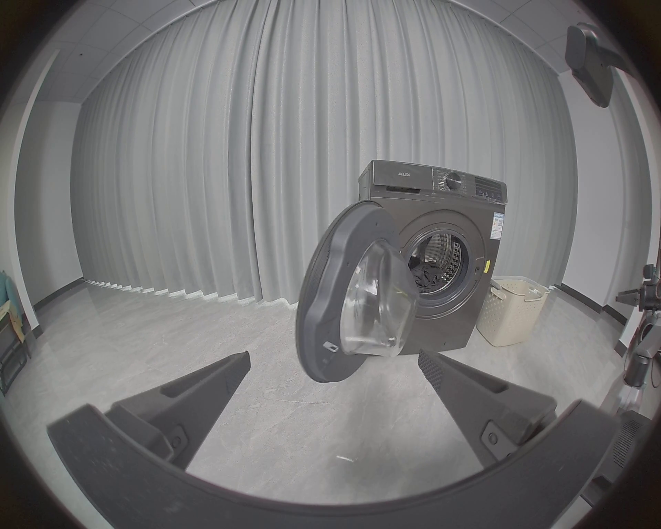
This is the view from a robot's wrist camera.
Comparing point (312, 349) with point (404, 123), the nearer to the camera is point (312, 349).
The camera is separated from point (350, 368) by four hundred eleven millimetres.
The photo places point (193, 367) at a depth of six hundred sixty-nine millimetres.
